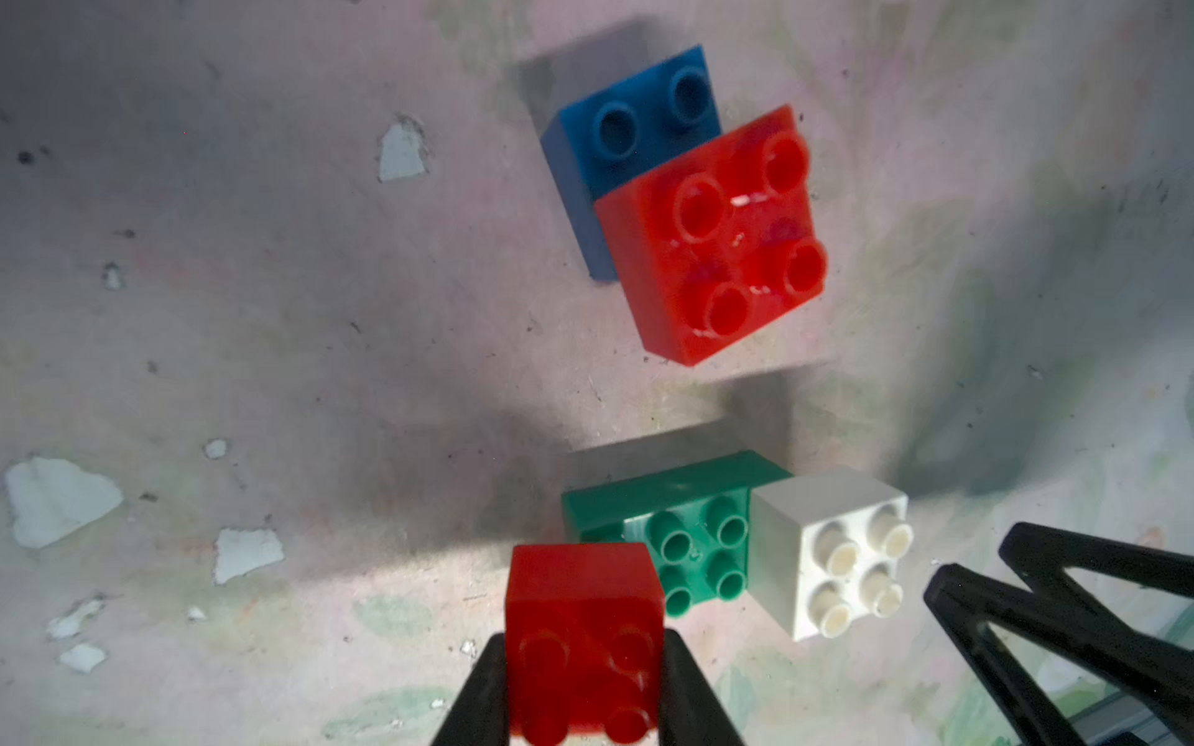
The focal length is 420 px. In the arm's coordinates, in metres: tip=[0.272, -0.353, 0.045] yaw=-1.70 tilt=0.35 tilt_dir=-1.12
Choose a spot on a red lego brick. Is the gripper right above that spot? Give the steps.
Red lego brick: at (585, 620)
Going straight down, the gripper lands at: (584, 635)
Offset right in the image ~ -0.004 m
Offset up in the image ~ 0.017 m
Image right, in the arm's axes = (cos(yaw), sin(yaw)) = (cos(-1.70), sin(-1.70)) = (-0.129, -0.992)
Image up, in the arm's axes = (-sin(yaw), cos(yaw)) = (0.992, -0.129)
Move = offset right * image right + offset up * image up = -0.004 * (-0.129, -0.992) + 0.017 * (0.992, -0.129) = (0.017, 0.002) m
Target = tip + move = (0.272, -0.353) + (0.017, 0.002) = (0.289, -0.351) m
Length of the move = sqrt(0.017**2 + 0.002**2) = 0.017 m
Lined up (within 0.02 m)? 0.017 < 0.02, so yes
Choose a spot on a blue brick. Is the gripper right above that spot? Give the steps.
Blue brick: at (620, 128)
Going straight down, the gripper lands at: (584, 635)
Offset right in the image ~ 0.009 m
Offset up in the image ~ 0.099 m
Image right, in the arm's axes = (cos(yaw), sin(yaw)) = (cos(-1.70), sin(-1.70)) = (-0.129, -0.992)
Image up, in the arm's axes = (-sin(yaw), cos(yaw)) = (0.992, -0.129)
Move = offset right * image right + offset up * image up = 0.009 * (-0.129, -0.992) + 0.099 * (0.992, -0.129) = (0.097, -0.022) m
Target = tip + move = (0.272, -0.353) + (0.097, -0.022) = (0.369, -0.375) m
Length of the move = sqrt(0.097**2 + (-0.022)**2) = 0.099 m
Lined up (within 0.02 m)? 0.099 >= 0.02, so no
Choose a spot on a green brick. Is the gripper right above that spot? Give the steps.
Green brick: at (691, 534)
Going straight down, the gripper lands at: (584, 635)
Offset right in the image ~ 0.032 m
Offset up in the image ~ 0.013 m
Image right, in the arm's axes = (cos(yaw), sin(yaw)) = (cos(-1.70), sin(-1.70)) = (-0.129, -0.992)
Image up, in the arm's axes = (-sin(yaw), cos(yaw)) = (0.992, -0.129)
Move = offset right * image right + offset up * image up = 0.032 * (-0.129, -0.992) + 0.013 * (0.992, -0.129) = (0.009, -0.033) m
Target = tip + move = (0.272, -0.353) + (0.009, -0.033) = (0.281, -0.386) m
Length of the move = sqrt(0.009**2 + (-0.033)**2) = 0.034 m
Lined up (within 0.02 m)? 0.034 >= 0.02, so no
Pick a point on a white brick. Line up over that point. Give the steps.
White brick: at (833, 556)
Going straight down, the gripper lands at: (584, 635)
Offset right in the image ~ 0.054 m
Offset up in the image ~ 0.018 m
Image right, in the arm's axes = (cos(yaw), sin(yaw)) = (cos(-1.70), sin(-1.70)) = (-0.129, -0.992)
Image up, in the arm's axes = (-sin(yaw), cos(yaw)) = (0.992, -0.129)
Move = offset right * image right + offset up * image up = 0.054 * (-0.129, -0.992) + 0.018 * (0.992, -0.129) = (0.011, -0.056) m
Target = tip + move = (0.272, -0.353) + (0.011, -0.056) = (0.283, -0.409) m
Length of the move = sqrt(0.011**2 + (-0.056)**2) = 0.057 m
Already lined up (within 0.02 m)? 0.057 >= 0.02, so no
